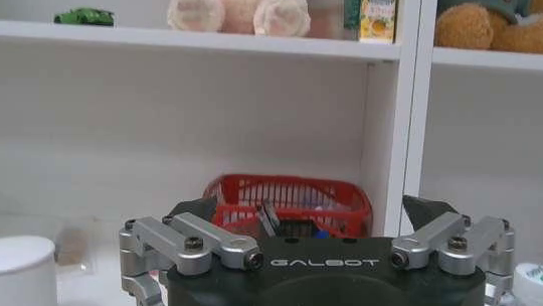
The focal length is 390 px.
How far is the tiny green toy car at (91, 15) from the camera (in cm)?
51.1
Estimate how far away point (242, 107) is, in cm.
71.8
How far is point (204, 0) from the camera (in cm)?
48.1
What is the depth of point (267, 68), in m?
0.71
